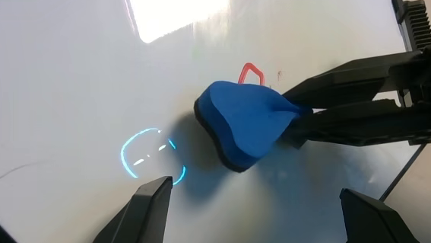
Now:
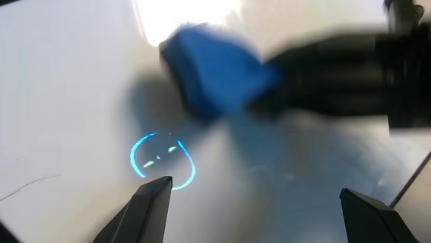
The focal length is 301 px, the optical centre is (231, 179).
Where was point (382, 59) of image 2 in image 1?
moved
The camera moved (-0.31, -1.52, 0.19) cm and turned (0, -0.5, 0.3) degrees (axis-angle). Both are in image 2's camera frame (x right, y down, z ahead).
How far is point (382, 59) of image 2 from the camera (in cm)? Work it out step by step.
Same point in image 1: it moved, so can't triangulate
Estimated depth ≈ 14.8 cm
